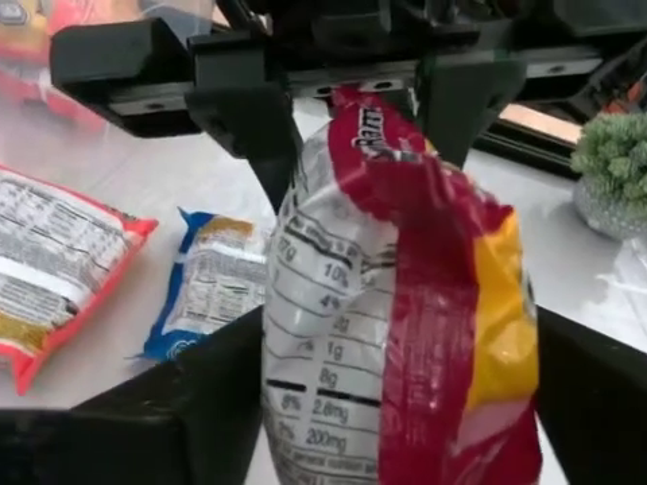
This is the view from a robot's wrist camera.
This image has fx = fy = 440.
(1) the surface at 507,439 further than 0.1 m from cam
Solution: No.
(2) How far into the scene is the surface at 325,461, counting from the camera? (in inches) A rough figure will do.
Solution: 3 in.
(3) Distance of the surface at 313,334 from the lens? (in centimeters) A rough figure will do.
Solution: It's 7 cm away.
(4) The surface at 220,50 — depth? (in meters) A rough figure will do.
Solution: Maybe 0.14 m.
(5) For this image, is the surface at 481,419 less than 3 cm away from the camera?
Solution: No.
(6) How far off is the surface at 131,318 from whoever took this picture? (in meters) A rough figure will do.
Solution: Estimated at 0.27 m.
